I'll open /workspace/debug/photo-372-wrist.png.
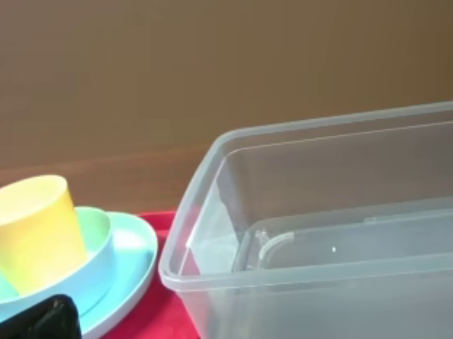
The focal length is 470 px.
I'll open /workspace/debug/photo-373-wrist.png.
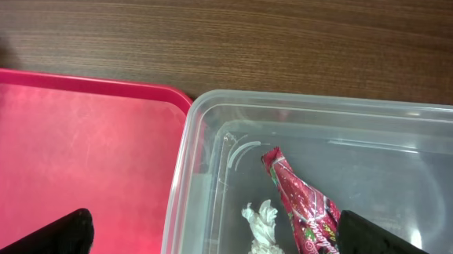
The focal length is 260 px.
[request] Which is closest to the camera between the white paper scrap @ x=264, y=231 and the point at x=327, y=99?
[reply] point at x=327, y=99
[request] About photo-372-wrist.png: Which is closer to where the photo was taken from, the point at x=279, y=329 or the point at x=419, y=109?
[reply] point at x=279, y=329
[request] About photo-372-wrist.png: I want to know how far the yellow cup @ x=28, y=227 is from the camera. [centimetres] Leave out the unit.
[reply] 37.1
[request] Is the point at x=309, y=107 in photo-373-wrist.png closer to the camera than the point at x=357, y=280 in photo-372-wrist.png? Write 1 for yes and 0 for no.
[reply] 1
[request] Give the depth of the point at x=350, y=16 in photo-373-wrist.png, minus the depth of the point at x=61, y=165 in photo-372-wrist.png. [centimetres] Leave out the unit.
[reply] -43.7
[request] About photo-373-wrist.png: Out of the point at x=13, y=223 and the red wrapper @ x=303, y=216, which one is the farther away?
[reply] point at x=13, y=223
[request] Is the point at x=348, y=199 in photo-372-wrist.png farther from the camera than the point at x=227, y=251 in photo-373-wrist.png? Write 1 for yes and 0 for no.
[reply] 1
